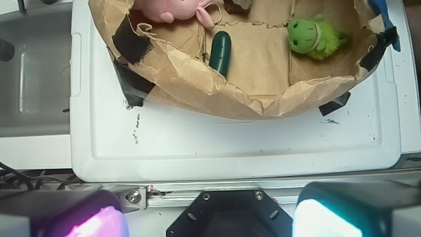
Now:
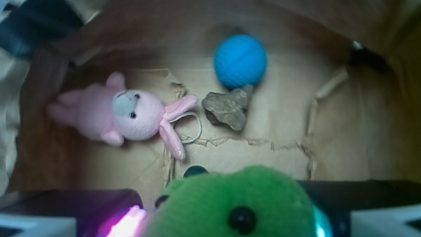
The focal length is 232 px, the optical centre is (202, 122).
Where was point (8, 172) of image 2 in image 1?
out of view
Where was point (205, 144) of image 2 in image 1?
[224, 25]
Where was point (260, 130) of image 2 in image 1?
[260, 16]
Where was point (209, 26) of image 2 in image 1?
out of view
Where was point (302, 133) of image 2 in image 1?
[286, 18]
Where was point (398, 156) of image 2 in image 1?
[347, 26]
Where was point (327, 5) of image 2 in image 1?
out of view
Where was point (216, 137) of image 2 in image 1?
[231, 20]
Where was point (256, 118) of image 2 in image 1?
[256, 9]
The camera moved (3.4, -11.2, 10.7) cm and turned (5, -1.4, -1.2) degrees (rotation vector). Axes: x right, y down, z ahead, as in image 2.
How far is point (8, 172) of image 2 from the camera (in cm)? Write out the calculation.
Same point in image 1: out of view, so can't triangulate
Estimated depth ≈ 9.6 cm
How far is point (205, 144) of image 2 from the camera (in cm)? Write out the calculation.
Same point in image 1: (224, 25)
Lens distortion: small
With the camera's turn undone = (224, 25) rotated by (-5, 1.4, 1.2) degrees = (231, 48)
Disparity in y = 48 − 144 = -96 px
Pixels from centre = 48 − 122 = -74 px
Depth = (focal length × move down − pixels from centre × move ahead) ÷ disparity = (232 × (-11.2) − (-74) × 10.7) ÷ (-96) = (-2598.4 − (-791.8)) ÷ (-96) = -1806.6 ÷ (-96) = 18.8 cm
